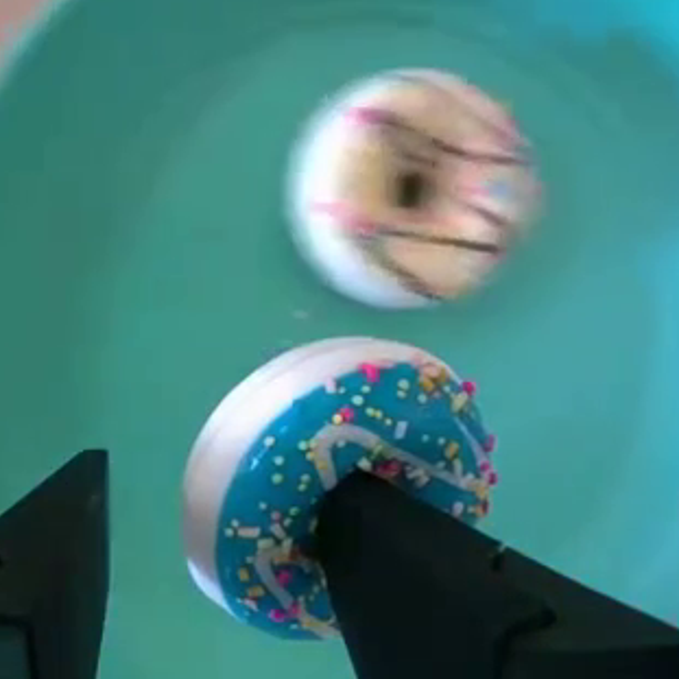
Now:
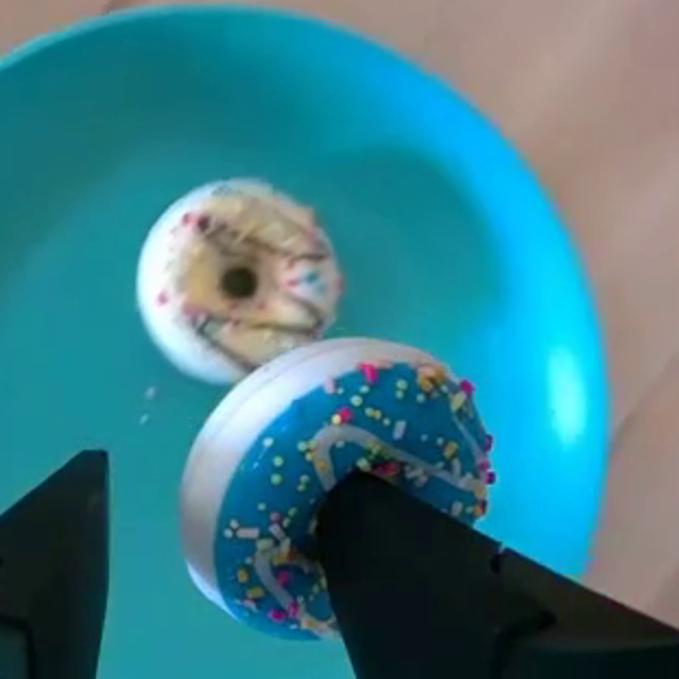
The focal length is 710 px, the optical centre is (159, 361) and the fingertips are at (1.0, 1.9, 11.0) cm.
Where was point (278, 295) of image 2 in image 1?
[457, 206]
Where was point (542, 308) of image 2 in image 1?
out of view
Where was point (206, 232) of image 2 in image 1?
[377, 131]
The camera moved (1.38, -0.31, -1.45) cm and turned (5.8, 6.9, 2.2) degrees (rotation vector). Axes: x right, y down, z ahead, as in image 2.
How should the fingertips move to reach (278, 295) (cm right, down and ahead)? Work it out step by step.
In image 1: (457, 206)
Lens distortion: small
Without the rotation = (457, 206) rotated by (-5.8, -6.9, -2.2) degrees = (352, 276)
Parallax in x = 352 - 278 = 74 px
Pixels from centre = 352 - 159 = 193 px
Depth = (focal length × move right - pixels from centre × move ahead) / parallax = (710 × 1.38 - 193 × (-1.45)) / 74 = (979.8 - (-279.85)) / 74 = 1259.65 / 74 = 17.0 cm
Right of the camera = (x - centre x) × depth / focal length = (278 - 159) × 17.0 / 710 = 2.8 cm
Down from the camera = (y - centre y) × depth / focal length = (295 - 361) × 17.0 / 710 = -1.6 cm
From the fingertips = (right, down, depth) - fingertips = (2.8, -1.6, 17.0) - (1.0, 1.9, 11.0) = (1.8, -3.5, 6.0) cm
Between the fingers? no
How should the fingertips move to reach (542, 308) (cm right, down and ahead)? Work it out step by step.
In image 1: out of view, so can't triangulate
Depth by eye ≈ 17.9 cm
Right of the camera = (x - centre x) × depth / focal length = (542 - 159) × 17.9 / 710 = 9.7 cm
Down from the camera = (y - centre y) × depth / focal length = (308 - 361) × 17.9 / 710 = -1.3 cm
From the fingertips = (right, down, depth) - fingertips = (9.7, -1.3, 17.9) - (1.0, 1.9, 11.0) = (8.7, -3.2, 6.9) cm
Between the fingers? no
